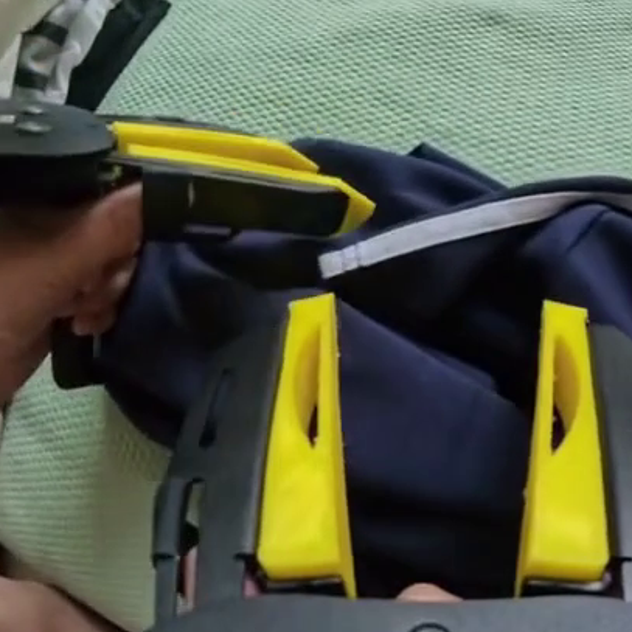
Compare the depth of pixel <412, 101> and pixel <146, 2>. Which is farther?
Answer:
Pixel <146, 2>.
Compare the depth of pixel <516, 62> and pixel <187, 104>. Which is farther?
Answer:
Pixel <187, 104>.
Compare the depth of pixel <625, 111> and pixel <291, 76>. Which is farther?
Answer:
Pixel <291, 76>.
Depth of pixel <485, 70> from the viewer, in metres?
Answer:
Around 0.263m.
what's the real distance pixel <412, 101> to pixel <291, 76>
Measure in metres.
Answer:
Around 0.093m.
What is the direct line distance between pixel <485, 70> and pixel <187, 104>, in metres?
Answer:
Around 0.220m.
